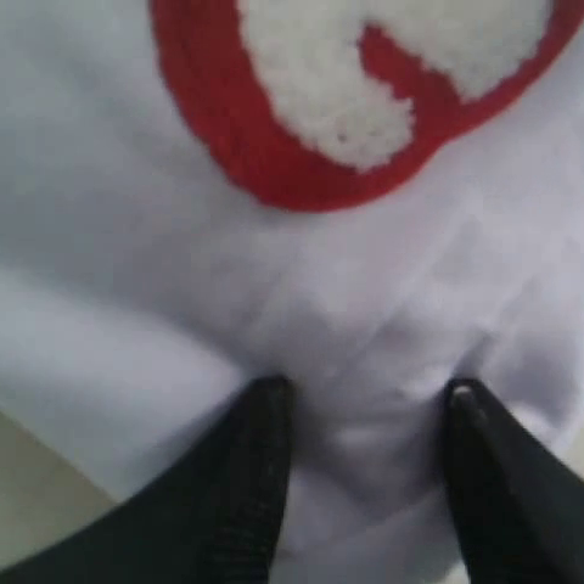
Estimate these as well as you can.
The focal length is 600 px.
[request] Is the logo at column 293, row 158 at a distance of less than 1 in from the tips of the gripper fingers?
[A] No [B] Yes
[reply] [A] No
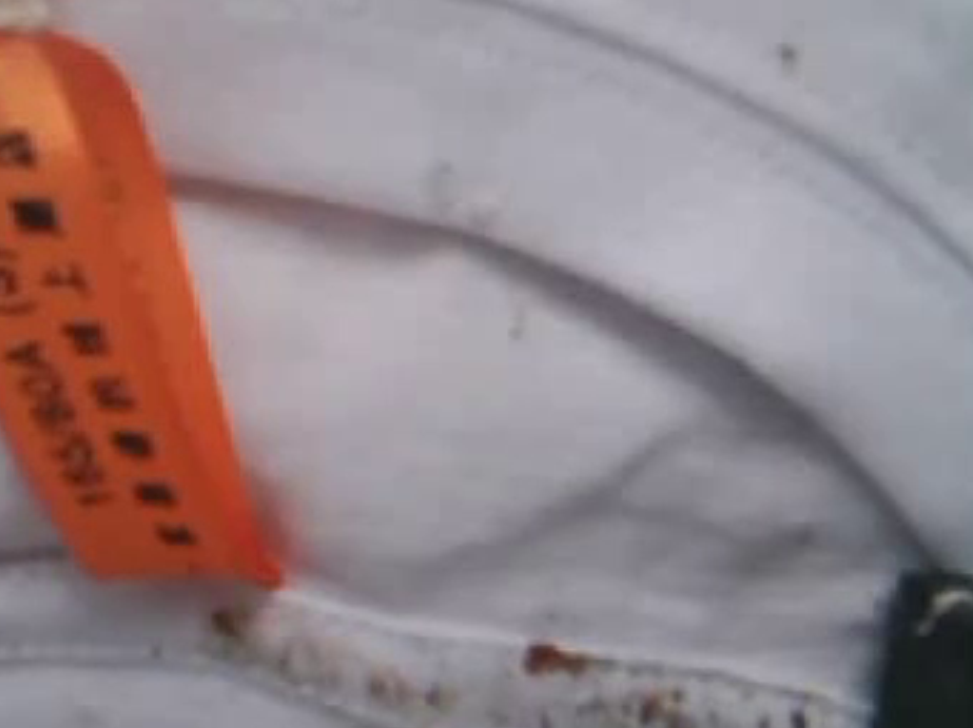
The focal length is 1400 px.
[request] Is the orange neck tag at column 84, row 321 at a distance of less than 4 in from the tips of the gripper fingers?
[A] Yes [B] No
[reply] [A] Yes
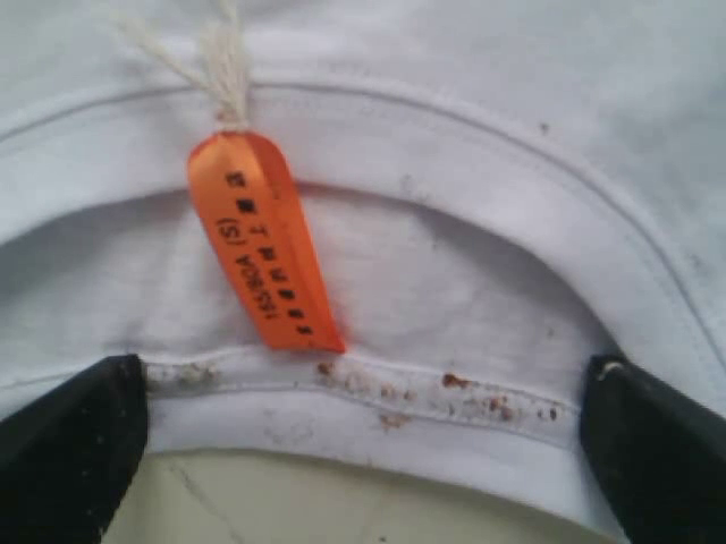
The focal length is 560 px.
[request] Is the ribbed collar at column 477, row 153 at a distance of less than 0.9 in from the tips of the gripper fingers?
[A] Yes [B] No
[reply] [B] No
